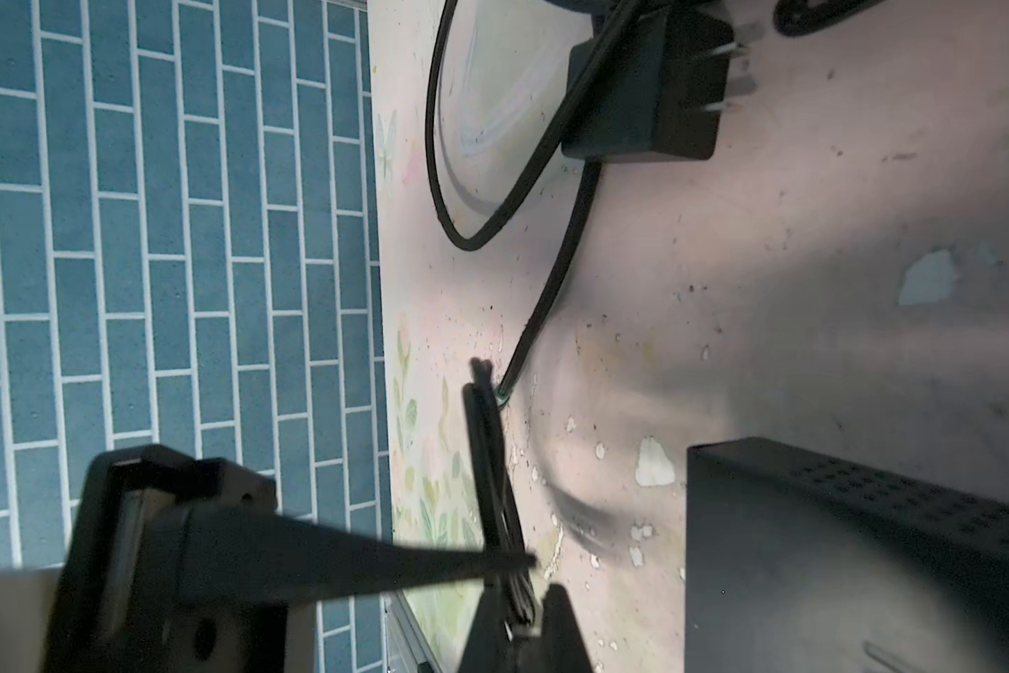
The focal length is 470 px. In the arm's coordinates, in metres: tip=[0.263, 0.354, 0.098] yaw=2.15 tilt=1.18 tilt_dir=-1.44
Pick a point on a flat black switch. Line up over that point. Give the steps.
Flat black switch: pixel (923, 591)
Where the gripper would land: (714, 550)
Offset right in the image ≈ 0.042 m
Offset up in the image ≈ 0.012 m, ignoring height (the point only appears below the landing spot because of the viewpoint)
Image right, in the arm's axes = (cos(yaw), sin(yaw)) = (cos(2.15), sin(2.15)) = (-0.547, 0.837)
Image up, in the arm's axes = (-sin(yaw), cos(yaw)) = (-0.837, -0.547)
Move = offset right × image right + offset up × image up = 0.042 × (-0.547, 0.837) + 0.012 × (-0.837, -0.547) = (-0.033, 0.029) m
Target = tip + move = (0.263, 0.354) + (-0.033, 0.029) = (0.230, 0.383) m
Length of the move = √((-0.033)² + 0.029²) = 0.044 m
Lined up already (within 0.02 m)? 0.044 ≥ 0.02, so no
